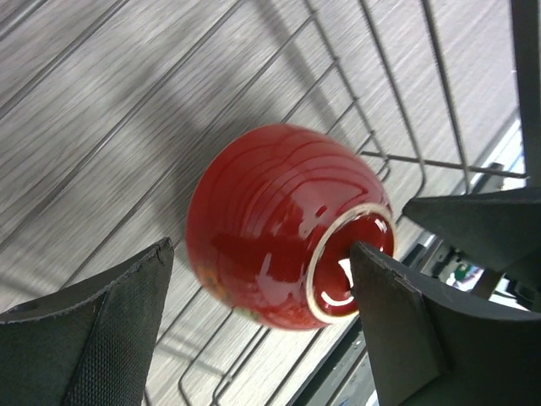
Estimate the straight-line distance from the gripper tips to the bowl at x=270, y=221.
0.6 inches

